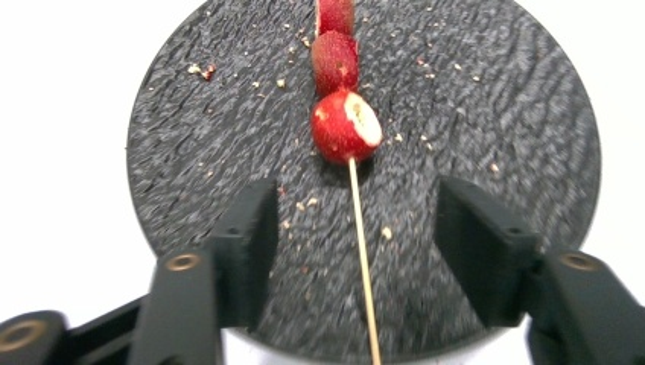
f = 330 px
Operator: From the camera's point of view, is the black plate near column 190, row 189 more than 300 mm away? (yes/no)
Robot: no
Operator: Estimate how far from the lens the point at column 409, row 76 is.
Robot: about 172 mm
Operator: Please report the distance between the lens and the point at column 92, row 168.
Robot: about 169 mm
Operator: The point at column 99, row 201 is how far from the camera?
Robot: about 162 mm
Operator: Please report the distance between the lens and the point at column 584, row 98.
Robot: about 148 mm
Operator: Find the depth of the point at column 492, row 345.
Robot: about 132 mm
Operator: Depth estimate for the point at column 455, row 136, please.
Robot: about 157 mm
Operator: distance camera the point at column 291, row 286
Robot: about 128 mm
